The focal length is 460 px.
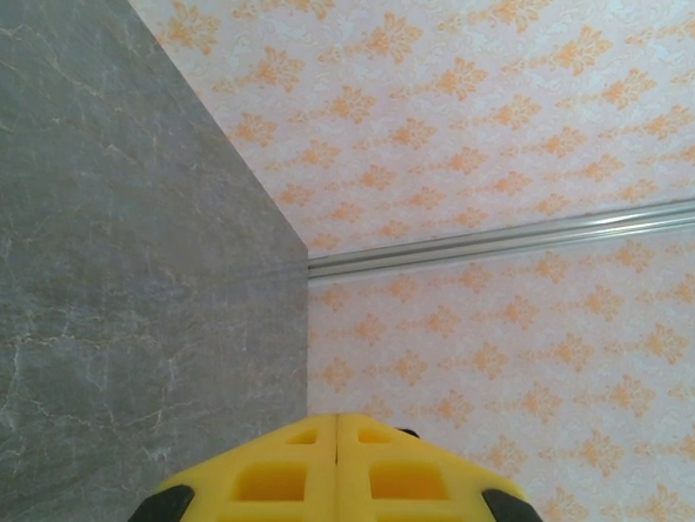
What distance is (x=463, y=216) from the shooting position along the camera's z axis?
0.76 meters

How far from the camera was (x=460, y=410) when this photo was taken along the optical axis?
2.287 feet

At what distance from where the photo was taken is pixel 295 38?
1.521ft

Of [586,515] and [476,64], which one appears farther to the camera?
[586,515]

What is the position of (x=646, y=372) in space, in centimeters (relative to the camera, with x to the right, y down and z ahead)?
(42.1, 15.7, 66.0)

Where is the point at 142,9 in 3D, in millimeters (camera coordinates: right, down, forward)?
(-191, -235, 425)

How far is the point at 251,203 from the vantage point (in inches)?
24.21

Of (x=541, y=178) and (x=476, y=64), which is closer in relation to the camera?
(x=476, y=64)

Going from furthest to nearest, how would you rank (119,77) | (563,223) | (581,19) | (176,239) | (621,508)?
(563,223), (621,508), (581,19), (176,239), (119,77)

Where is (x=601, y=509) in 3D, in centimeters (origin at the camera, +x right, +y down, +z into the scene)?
(32.6, 32.0, 59.7)

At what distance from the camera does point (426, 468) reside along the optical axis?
7.0 centimetres

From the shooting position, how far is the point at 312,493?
0.06 meters

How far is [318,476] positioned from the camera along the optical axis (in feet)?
0.22

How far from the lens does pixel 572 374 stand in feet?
2.23

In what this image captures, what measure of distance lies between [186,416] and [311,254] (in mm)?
483

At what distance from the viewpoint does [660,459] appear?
60.9 cm

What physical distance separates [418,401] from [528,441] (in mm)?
164

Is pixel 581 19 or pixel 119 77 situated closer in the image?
pixel 119 77

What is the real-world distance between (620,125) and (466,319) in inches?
13.70

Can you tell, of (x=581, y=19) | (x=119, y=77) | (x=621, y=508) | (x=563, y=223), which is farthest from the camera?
(x=563, y=223)

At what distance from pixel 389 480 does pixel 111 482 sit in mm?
313

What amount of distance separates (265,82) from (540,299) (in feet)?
1.73

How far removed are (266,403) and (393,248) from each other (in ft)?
1.23
